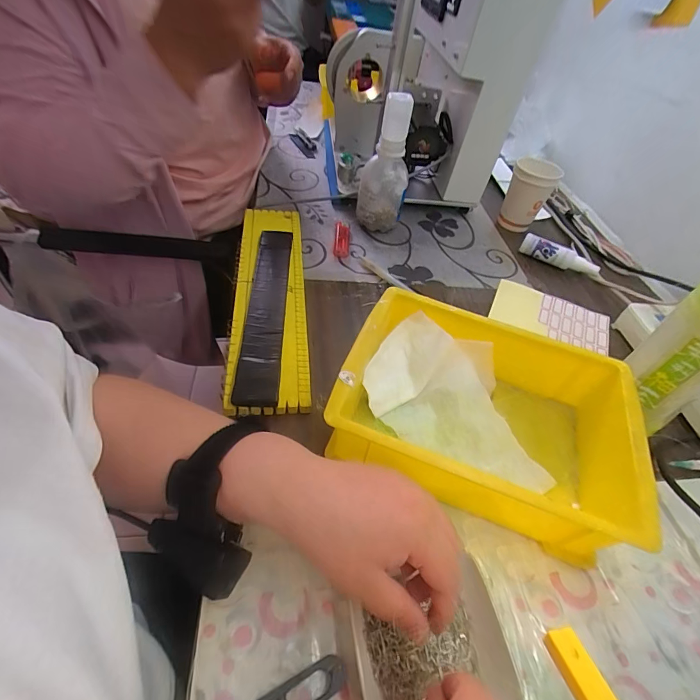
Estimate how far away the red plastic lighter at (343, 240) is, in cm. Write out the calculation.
Edges: (343, 222), (340, 259)
Real size ~ 5.5 cm
Size in pixels = sqrt((343 - 340)**2 + (259 - 222)**2) = 37 px
Focal length ~ 380 px
Distance = focal length * real size / size in pixels = 380 * 5.5 / 37 = 56.5 cm
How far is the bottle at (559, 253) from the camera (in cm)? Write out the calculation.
Edges: (522, 241), (599, 272)
Real size ~ 12.6 cm
Size in pixels = sqrt((599 - 522)**2 + (272 - 241)**2) = 83 px
Distance = focal length * real size / size in pixels = 380 * 12.6 / 83 = 57.7 cm
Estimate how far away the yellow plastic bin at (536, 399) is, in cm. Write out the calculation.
Edges: (329, 394), (662, 543)
Real size ~ 32.5 cm
Size in pixels = sqrt((662 - 329)**2 + (543 - 394)**2) = 365 px
Distance = focal length * real size / size in pixels = 380 * 32.5 / 365 = 33.8 cm
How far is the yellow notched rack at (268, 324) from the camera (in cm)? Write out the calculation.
Edges: (268, 210), (267, 415)
Real size ~ 24.7 cm
Size in pixels = sqrt((268 - 267)**2 + (415 - 210)**2) = 205 px
Distance = focal length * real size / size in pixels = 380 * 24.7 / 205 = 45.8 cm
